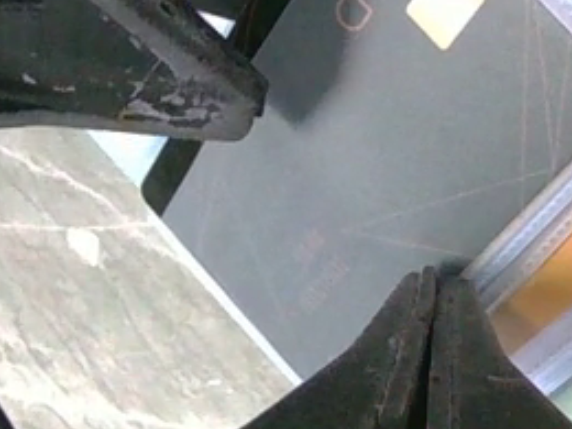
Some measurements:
In terms of distance from the camera, by what margin does point (203, 126) exceed point (471, 403)?
[A] 6 cm
[B] 3 cm
[C] 1 cm
-> A
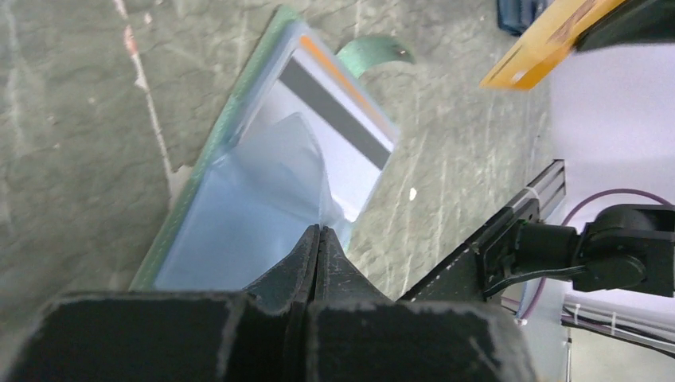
In terms of distance from the camera, by what margin does point (515, 138) exceed point (63, 275)?
[A] 69 cm
[B] 149 cm
[C] 15 cm
[D] 32 cm
-> D
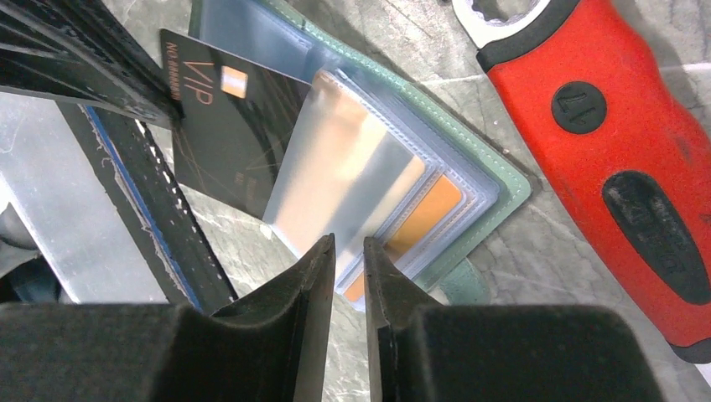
In terms of distance from the camera, by what margin does point (56, 226) exceed point (117, 142)?
[A] 38 cm
[B] 71 cm
[C] 20 cm
[D] 11 cm
-> C
